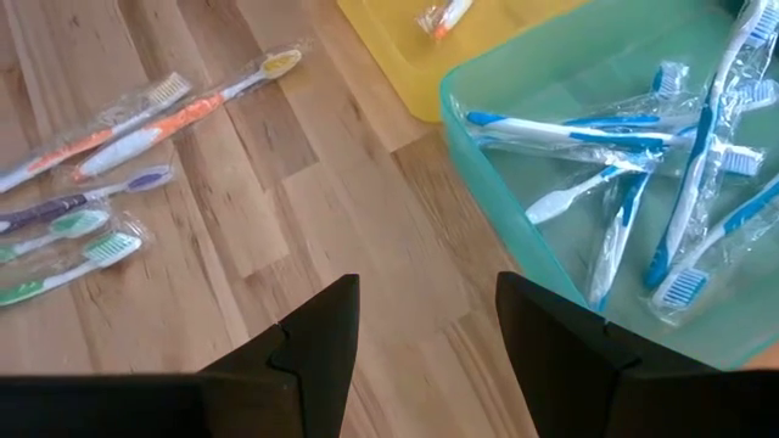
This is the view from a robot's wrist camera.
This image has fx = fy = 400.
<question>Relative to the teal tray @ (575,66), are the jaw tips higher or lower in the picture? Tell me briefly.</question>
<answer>In the picture, the jaw tips appear lower than the teal tray @ (575,66).</answer>
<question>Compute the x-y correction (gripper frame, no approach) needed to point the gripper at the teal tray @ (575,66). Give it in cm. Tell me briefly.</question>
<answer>Shift 11.4 centimeters right and 5.9 centimeters up.</answer>
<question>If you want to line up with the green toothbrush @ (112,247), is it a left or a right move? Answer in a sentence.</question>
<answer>From the hand's current position, the green toothbrush @ (112,247) is to the left.</answer>
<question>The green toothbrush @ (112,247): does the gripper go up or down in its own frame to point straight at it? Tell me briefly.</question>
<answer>It's down in the gripper's frame.</answer>
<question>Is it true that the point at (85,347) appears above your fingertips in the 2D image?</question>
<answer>No.</answer>
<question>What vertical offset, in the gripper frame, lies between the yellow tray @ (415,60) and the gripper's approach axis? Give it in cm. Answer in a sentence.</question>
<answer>In the end effector frame, the vertical misalignment between the approach axis and the yellow tray @ (415,60) is 6.3 centimeters up.</answer>
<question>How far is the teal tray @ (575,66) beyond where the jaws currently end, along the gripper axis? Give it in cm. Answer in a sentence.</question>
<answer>The along-axis distance from the fingertips to the teal tray @ (575,66) works out to 20.0 centimeters.</answer>
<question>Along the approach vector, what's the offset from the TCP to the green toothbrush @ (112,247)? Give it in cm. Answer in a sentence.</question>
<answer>Depth-wise, along the approach, the green toothbrush @ (112,247) lies in front of the fingers by 13.0 centimeters.</answer>
